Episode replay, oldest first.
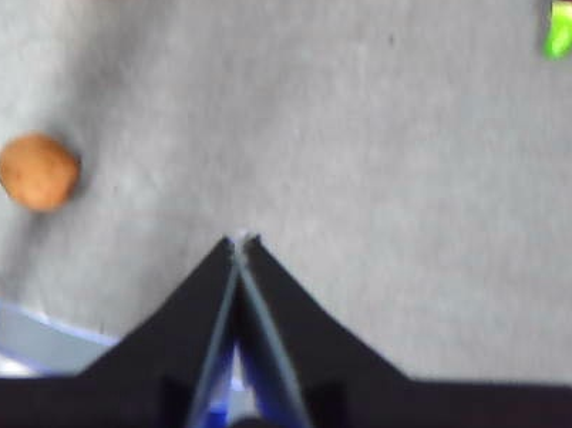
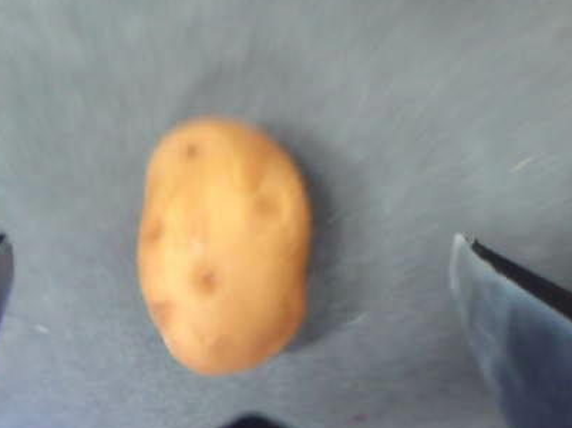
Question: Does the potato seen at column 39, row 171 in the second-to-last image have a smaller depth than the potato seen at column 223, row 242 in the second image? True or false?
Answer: False

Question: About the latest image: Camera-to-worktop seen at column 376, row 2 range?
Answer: 288 mm

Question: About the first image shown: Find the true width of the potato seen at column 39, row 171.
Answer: 78 mm

